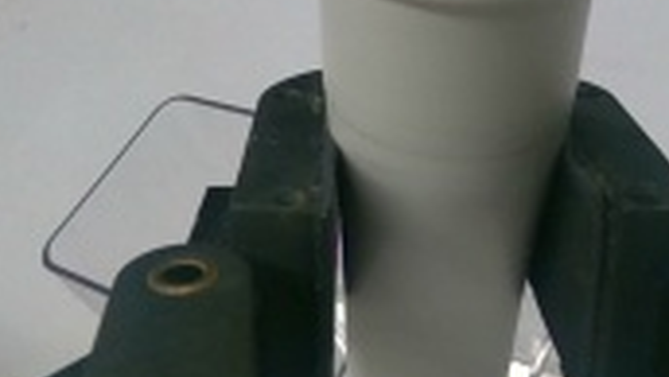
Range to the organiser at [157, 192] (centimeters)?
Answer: approx. 24.2 cm
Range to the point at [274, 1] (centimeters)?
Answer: approx. 43.0 cm
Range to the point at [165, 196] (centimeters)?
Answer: approx. 24.4 cm
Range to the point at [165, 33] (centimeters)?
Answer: approx. 44.6 cm
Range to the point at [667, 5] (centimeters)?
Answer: approx. 33.7 cm
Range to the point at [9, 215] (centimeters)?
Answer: approx. 39.6 cm
